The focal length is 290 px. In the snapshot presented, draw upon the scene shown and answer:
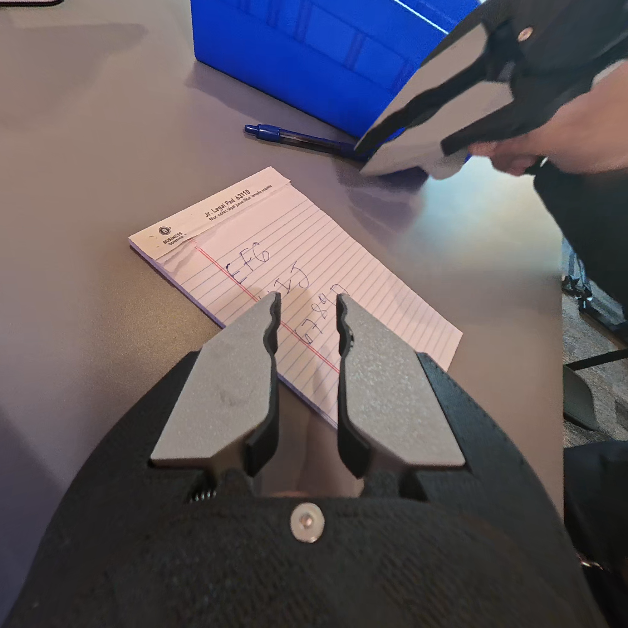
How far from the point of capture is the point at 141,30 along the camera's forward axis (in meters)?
0.263

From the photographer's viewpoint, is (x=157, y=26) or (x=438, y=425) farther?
(x=157, y=26)

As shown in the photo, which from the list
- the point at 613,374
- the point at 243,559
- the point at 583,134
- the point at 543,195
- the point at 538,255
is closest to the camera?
the point at 243,559

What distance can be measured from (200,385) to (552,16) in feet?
0.838

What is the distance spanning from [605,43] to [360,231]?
157mm

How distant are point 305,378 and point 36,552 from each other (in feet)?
0.409

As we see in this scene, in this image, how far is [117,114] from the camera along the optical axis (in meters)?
0.208

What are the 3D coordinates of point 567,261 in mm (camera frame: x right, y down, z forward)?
(1837, -376, 2137)

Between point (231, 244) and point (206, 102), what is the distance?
151 mm

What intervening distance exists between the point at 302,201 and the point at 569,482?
0.392 metres

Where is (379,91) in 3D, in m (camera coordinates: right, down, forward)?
(0.059, -0.202, 0.269)

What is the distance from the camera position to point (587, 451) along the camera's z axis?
1.085ft

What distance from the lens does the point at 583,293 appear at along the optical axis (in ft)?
6.344

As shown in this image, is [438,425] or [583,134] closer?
[438,425]

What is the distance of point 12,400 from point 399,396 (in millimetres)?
153

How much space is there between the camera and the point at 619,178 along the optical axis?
223mm

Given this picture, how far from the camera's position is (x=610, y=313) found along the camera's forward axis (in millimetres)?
1941

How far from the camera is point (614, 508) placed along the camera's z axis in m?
0.260

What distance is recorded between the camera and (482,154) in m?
0.218

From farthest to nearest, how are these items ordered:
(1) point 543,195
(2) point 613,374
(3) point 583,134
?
(2) point 613,374, (1) point 543,195, (3) point 583,134

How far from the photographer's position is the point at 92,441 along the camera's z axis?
120mm

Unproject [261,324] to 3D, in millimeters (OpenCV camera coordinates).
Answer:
(-20, 4, 107)
